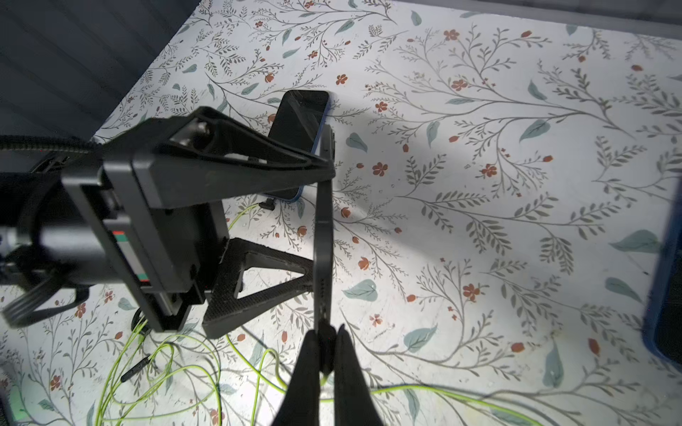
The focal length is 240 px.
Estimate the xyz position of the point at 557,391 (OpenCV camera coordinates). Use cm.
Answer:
(16.7, 12.5, 17.5)

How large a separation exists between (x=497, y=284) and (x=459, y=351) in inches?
2.47

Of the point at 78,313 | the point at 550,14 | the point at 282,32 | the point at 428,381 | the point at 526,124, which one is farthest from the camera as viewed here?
the point at 282,32

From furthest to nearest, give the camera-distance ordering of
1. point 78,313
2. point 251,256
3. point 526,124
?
1. point 78,313
2. point 526,124
3. point 251,256

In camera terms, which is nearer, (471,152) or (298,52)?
(471,152)

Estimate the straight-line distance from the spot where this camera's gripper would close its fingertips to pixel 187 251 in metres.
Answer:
0.078

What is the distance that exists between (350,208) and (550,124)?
0.213 metres

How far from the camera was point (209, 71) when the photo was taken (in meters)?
0.404

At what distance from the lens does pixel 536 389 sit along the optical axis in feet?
0.586

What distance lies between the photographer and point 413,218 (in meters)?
0.242

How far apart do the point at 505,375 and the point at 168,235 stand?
9.71 inches

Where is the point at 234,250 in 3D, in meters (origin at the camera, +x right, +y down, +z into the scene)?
(-0.067, 0.027, 0.168)

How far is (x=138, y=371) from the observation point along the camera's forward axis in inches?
10.29

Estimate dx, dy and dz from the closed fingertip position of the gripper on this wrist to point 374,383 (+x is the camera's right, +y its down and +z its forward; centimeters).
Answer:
(3.7, 8.9, 11.0)

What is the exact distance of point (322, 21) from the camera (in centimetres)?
37.3

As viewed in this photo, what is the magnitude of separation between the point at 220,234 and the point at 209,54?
1.323ft

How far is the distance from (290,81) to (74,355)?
42.7cm

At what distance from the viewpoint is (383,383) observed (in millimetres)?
204

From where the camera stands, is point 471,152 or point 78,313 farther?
point 78,313

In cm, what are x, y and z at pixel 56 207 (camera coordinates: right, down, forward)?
(-12.2, -0.1, 10.6)

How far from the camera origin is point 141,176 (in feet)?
0.259

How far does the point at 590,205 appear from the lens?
0.677 feet

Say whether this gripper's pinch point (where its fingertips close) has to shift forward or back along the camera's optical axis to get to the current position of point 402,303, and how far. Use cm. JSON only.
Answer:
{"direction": "forward", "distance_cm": 12.4}

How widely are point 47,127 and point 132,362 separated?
16.84 inches

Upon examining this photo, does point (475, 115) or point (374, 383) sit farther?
point (475, 115)

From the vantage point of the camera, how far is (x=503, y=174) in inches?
9.17

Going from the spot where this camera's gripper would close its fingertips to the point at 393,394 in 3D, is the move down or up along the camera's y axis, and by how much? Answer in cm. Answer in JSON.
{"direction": "down", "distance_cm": 9.4}
